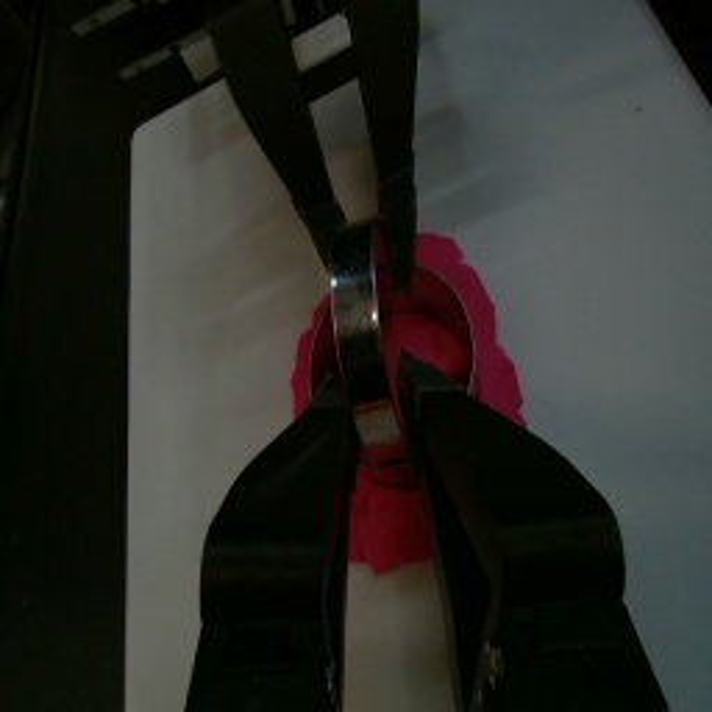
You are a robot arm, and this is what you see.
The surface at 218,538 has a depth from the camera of 7.3 cm.
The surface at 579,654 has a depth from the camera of 6.5 cm.
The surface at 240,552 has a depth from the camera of 7.1 cm.
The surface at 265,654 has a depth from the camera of 6.7 cm.
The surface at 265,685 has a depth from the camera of 6.4 cm.
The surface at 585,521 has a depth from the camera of 7.2 cm.
